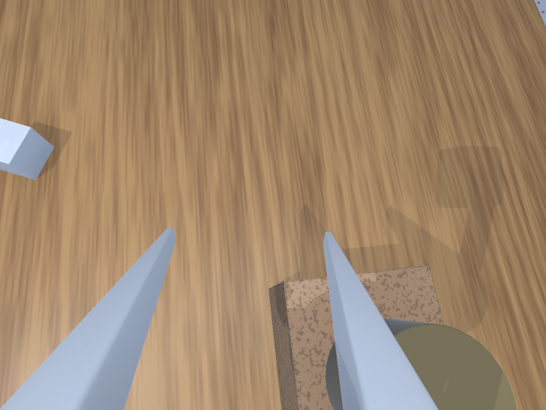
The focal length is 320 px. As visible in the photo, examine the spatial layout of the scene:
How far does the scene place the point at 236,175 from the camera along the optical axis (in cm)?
28.9

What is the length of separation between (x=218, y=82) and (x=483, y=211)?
0.938 ft

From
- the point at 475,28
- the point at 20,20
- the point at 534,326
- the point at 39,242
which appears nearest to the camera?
the point at 39,242

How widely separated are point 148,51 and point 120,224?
17.8cm

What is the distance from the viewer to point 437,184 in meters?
0.307

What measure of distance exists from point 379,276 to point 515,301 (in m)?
0.191

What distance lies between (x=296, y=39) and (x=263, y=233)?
216 mm

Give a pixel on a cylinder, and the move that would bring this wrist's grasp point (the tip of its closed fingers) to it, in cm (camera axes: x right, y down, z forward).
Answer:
(442, 368), offset (7.2, 4.8, -1.4)

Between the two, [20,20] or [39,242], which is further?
[20,20]

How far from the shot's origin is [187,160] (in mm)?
289

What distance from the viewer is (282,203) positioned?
286 millimetres

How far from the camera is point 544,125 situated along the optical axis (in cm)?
34.1

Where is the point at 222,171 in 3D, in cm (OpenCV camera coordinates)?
(-4.6, -3.0, 28.9)

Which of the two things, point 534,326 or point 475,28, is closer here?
point 534,326

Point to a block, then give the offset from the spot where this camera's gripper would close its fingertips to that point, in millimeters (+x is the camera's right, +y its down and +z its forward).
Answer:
[22, 149], offset (-185, -55, 115)

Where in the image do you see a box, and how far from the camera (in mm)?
(315, 329), 167 mm

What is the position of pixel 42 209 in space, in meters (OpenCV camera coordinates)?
(-0.191, 0.004, 0.263)

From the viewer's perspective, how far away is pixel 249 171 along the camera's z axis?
291mm

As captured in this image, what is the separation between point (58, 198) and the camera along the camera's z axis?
0.267m

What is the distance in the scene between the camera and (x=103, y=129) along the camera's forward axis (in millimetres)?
289
